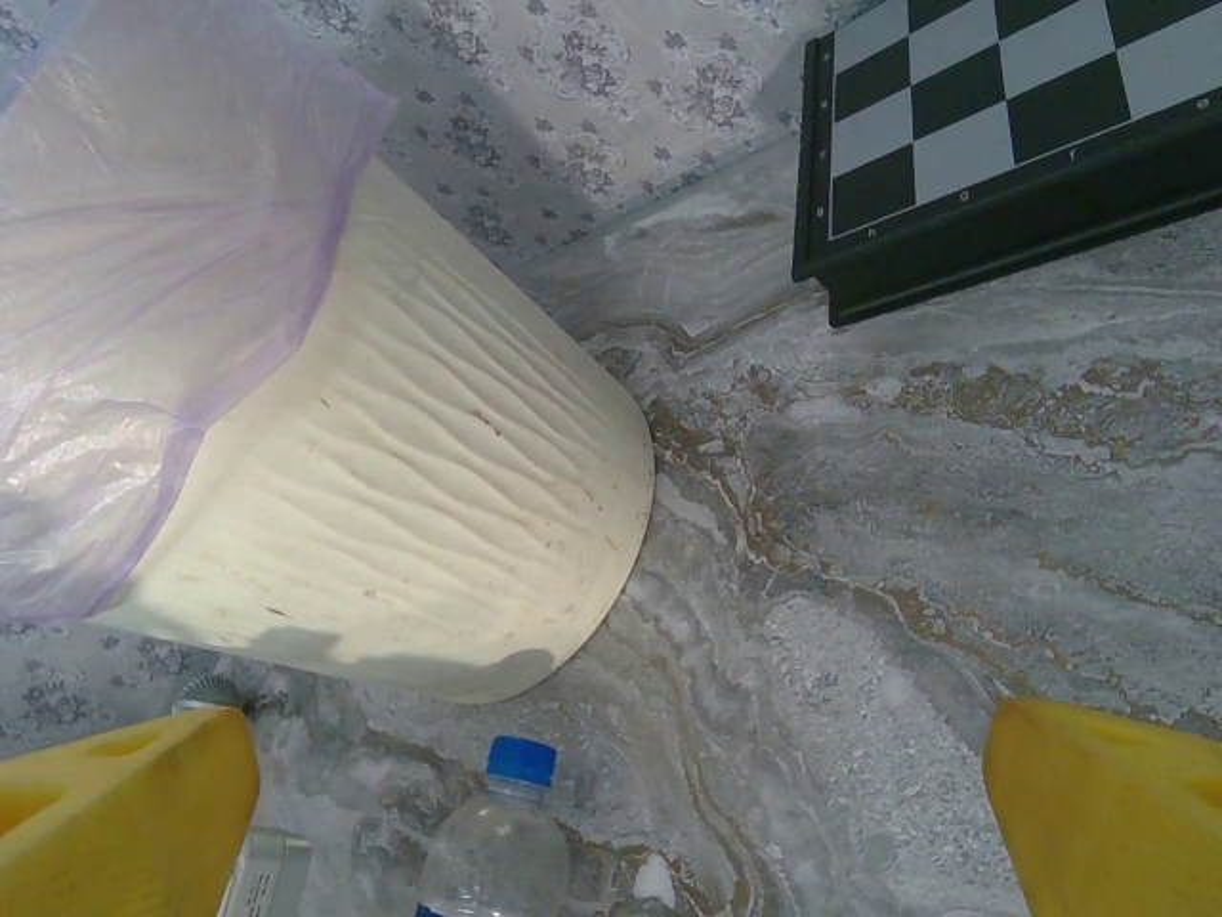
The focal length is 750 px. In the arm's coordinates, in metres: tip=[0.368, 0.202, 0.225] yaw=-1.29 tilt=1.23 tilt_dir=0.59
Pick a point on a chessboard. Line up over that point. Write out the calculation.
Chessboard: pixel (986, 138)
Going straight down, the gripper lands at: (1075, 911)
Gap right in the picture ≈ 0.080 m, ignoring height (the point only appears left of the landing spot because of the viewpoint)
Gap up in the picture ≈ 0.268 m
Picture right, in the arm's axes = (cos(yaw), sin(yaw)) = (cos(-1.29), sin(-1.29)) = (0.277, -0.961)
Picture up, in the arm's axes = (-sin(yaw), cos(yaw)) = (0.961, 0.277)
Move = gap right · picture right + gap up · picture up = 0.080 · (0.277, -0.961) + 0.268 · (0.961, 0.277) = (0.280, -0.003) m
Goal = tip + move = (0.368, 0.202) + (0.280, -0.003) = (0.648, 0.199) m
Distance to move = √(0.280² + (-0.003)²) = 0.280 m
Lined up already (within 0.02 m)? 0.280 ≥ 0.02, so no
